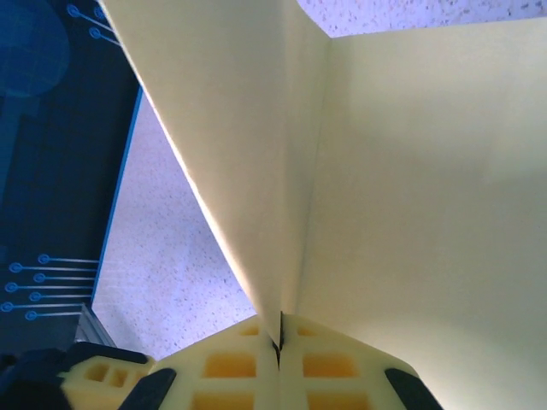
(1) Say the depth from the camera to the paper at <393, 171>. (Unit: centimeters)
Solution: About 19.0 centimeters
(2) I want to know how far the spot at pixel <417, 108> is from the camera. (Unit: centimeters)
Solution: About 18.8 centimeters
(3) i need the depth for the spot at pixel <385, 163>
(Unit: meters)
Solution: About 0.192 meters
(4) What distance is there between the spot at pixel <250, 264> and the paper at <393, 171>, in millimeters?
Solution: About 135 millimeters
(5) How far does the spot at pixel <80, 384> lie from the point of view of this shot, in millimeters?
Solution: About 156 millimeters
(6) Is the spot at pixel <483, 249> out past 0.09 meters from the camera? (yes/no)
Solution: Yes
